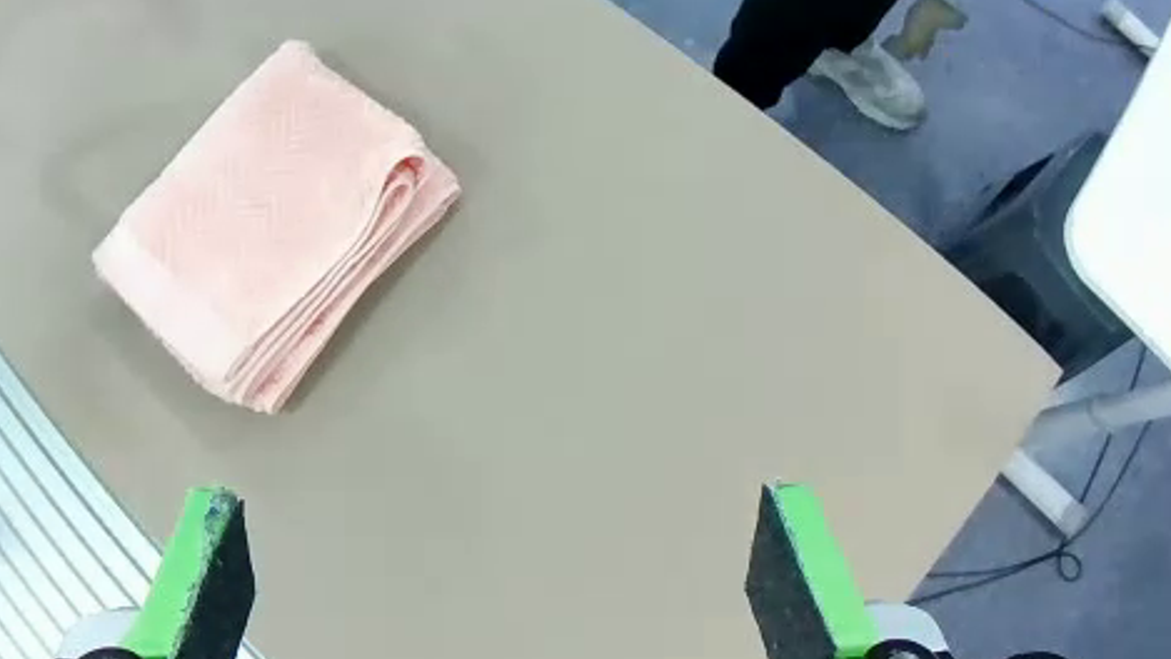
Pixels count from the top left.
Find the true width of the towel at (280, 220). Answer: Something like 25.2 cm.
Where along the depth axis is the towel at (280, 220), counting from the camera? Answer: 68.9 cm.
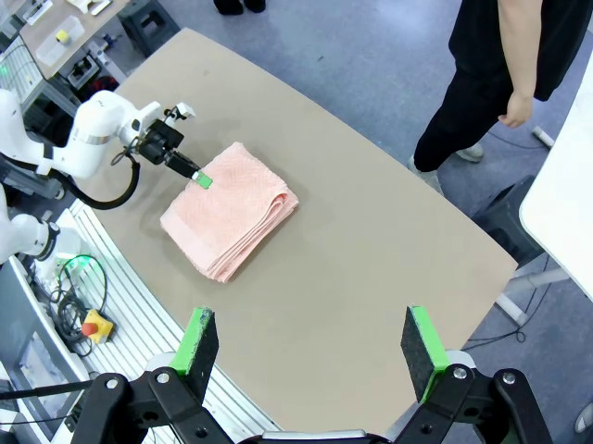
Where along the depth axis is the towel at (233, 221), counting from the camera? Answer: 67.9 cm.
